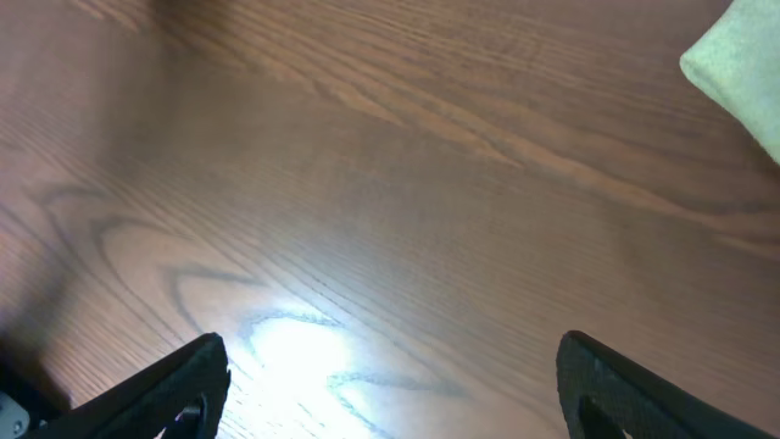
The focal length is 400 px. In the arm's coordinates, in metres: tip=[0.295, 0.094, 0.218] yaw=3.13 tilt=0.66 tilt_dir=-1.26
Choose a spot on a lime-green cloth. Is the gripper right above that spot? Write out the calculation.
Lime-green cloth: pixel (729, 65)
Spot straight below the gripper: (457, 316)
Error right in the picture ~ 0.193 m
Error up in the picture ~ 0.174 m
Picture right, in the arm's axes = (cos(yaw), sin(yaw)) = (cos(3.13), sin(3.13)) = (-1.000, 0.012)
Picture up, in the arm's axes = (-sin(yaw), cos(yaw)) = (-0.012, -1.000)
Move = error right * picture right + error up * picture up = 0.193 * (-1.000, 0.012) + 0.174 * (-0.012, -1.000) = (-0.195, -0.172) m
Target = tip + move = (0.295, 0.094) + (-0.195, -0.172) = (0.100, -0.078) m
Length of the move = sqrt((-0.195)**2 + (-0.172)**2) = 0.260 m
Lined up (within 0.02 m)? 0.260 >= 0.02, so no
